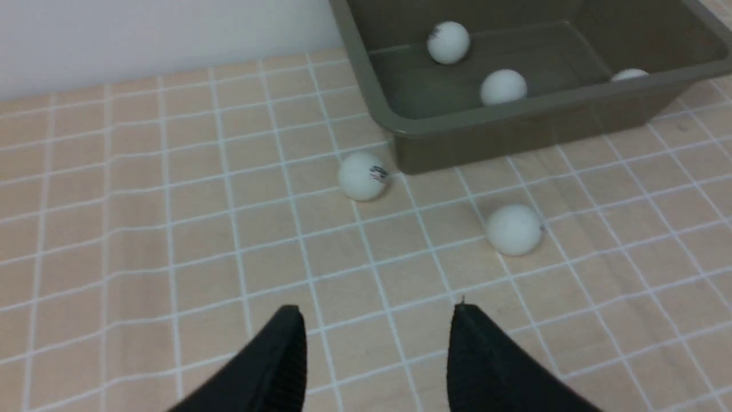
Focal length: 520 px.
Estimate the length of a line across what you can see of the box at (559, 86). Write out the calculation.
Actual size ≈ 24.5 cm
Edge pixels: (359, 86), (687, 86)
Apparent size = 687 - 359 = 328 px
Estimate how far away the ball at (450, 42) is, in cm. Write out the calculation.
Actual size ≈ 4.1 cm
Edge pixels: (427, 42), (469, 42)
Apparent size = 469 - 427 = 42 px
Distance from the camera = focal length · actual size / apparent size = 520 · 4.1 / 42 = 50.8 cm
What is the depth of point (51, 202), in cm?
40.7
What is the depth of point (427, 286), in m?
0.377
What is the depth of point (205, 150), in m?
0.445
